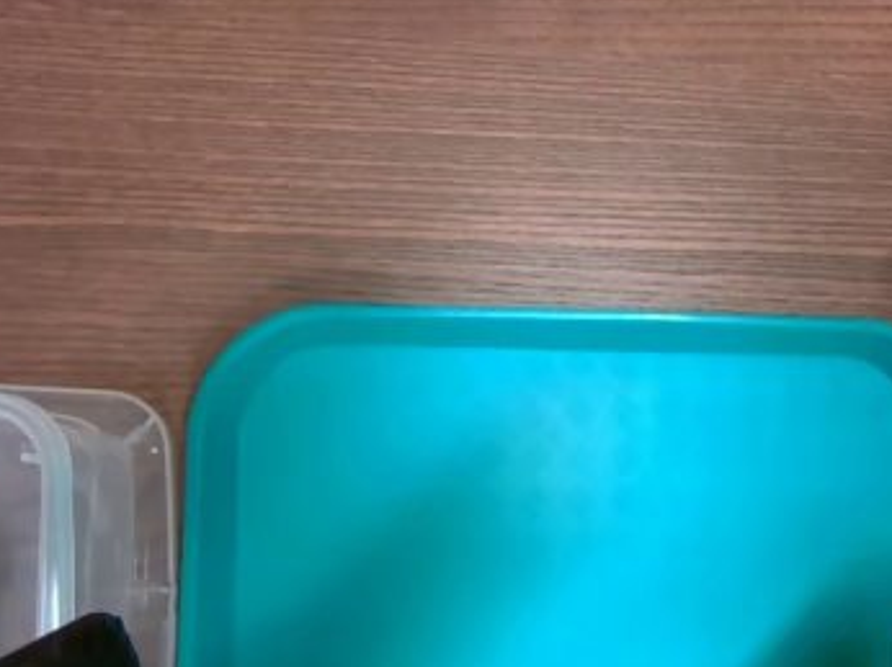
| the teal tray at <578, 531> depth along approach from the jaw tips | 7.5 in |
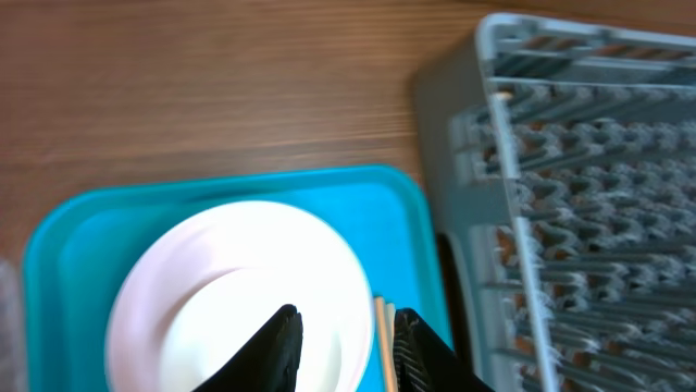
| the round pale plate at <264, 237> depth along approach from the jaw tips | 6.1 in |
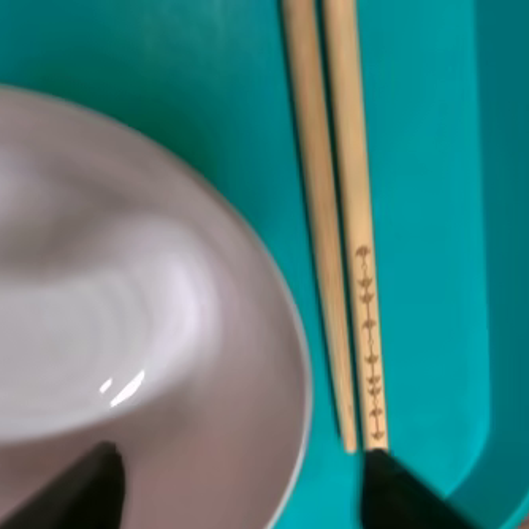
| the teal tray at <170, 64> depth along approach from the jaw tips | 2.4 in |
